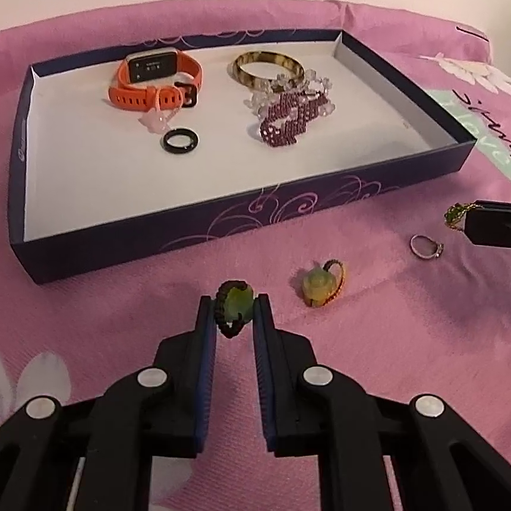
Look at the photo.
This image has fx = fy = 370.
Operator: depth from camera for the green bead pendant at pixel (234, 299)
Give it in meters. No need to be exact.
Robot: Approximately 0.13 m.
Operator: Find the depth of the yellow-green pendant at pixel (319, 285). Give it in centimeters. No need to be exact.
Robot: Looks like 16 cm.
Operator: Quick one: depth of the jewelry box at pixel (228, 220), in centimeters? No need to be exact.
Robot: Somewhere near 17 cm.
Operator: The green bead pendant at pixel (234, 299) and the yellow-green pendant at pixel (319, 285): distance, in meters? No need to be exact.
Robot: That's roughly 0.05 m.
